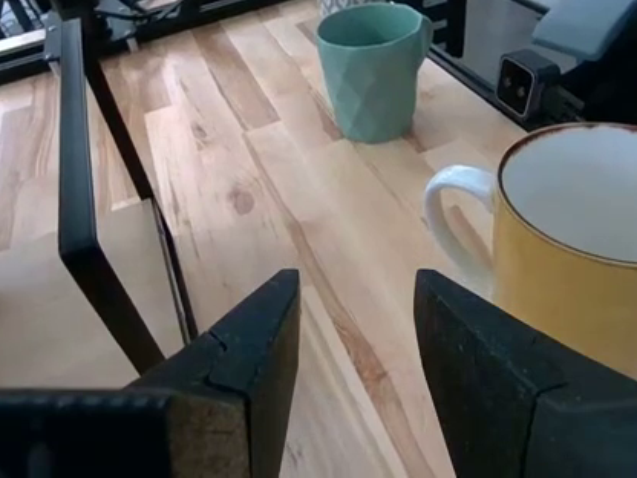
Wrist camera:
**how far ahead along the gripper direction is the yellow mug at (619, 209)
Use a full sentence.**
To be level with the yellow mug, the gripper must still advance 12.3 cm.

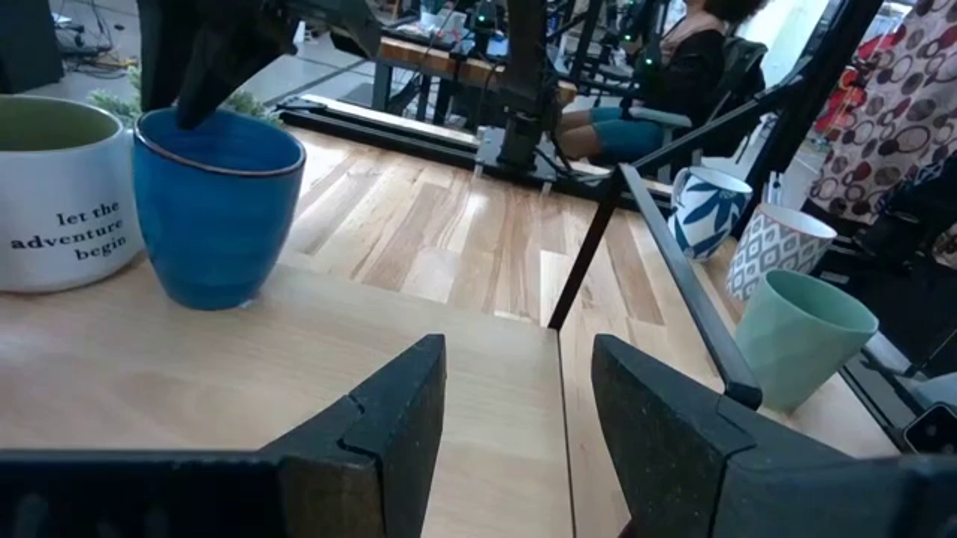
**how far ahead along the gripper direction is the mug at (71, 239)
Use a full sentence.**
To be level with the mug at (71, 239), the gripper must still advance 16.5 cm.

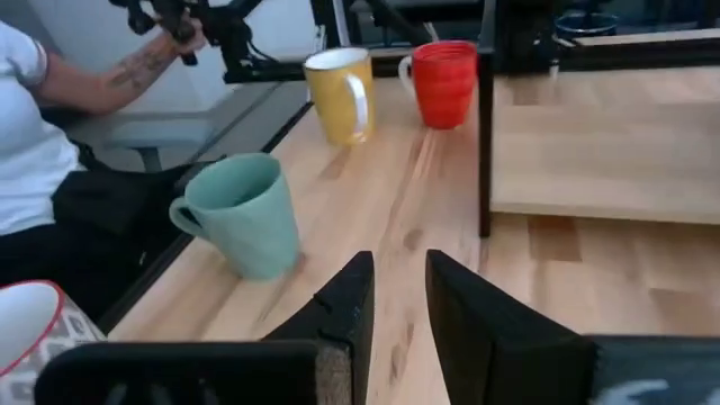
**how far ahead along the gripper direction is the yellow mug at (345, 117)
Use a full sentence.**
To be level with the yellow mug at (345, 117), the gripper must still advance 41.6 cm.

